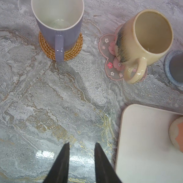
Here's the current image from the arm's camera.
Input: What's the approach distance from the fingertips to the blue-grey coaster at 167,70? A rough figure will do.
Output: 22cm from the fingertips.
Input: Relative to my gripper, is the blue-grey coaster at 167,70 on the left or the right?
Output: Right!
